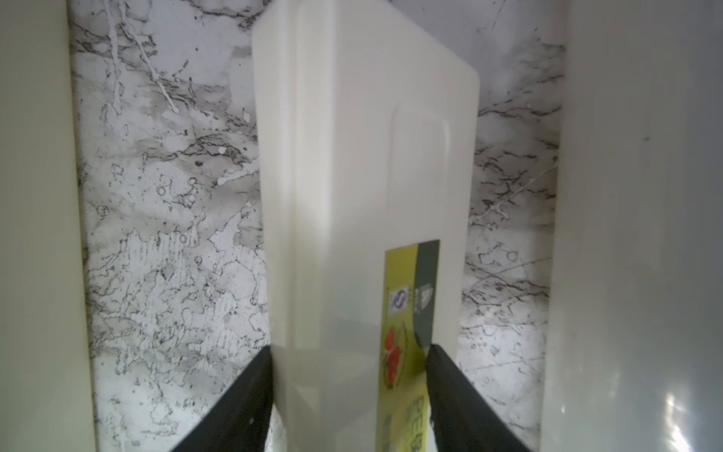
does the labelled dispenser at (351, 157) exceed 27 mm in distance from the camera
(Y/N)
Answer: Y
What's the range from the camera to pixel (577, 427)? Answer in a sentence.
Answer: Along the camera's viewing axis, pixel (577, 427) is 135 mm out.
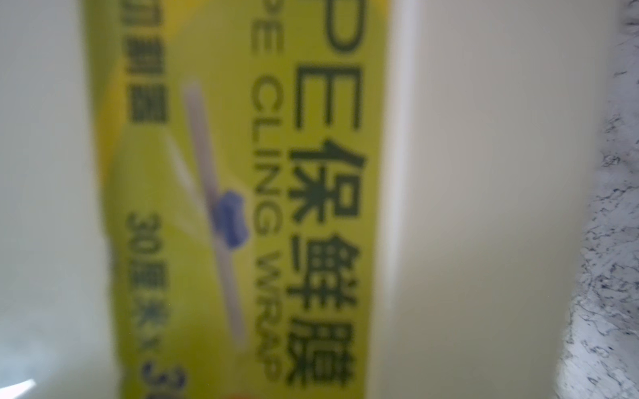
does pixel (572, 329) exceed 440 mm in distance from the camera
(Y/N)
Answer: N
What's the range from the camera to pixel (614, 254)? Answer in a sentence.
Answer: Along the camera's viewing axis, pixel (614, 254) is 205 mm out.
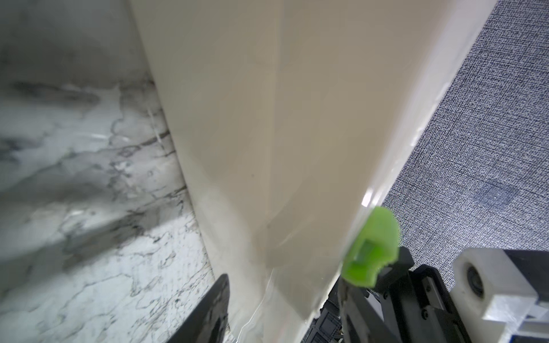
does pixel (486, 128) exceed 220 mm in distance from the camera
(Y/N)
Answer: Y
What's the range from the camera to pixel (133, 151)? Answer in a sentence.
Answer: Along the camera's viewing axis, pixel (133, 151) is 67 mm out.
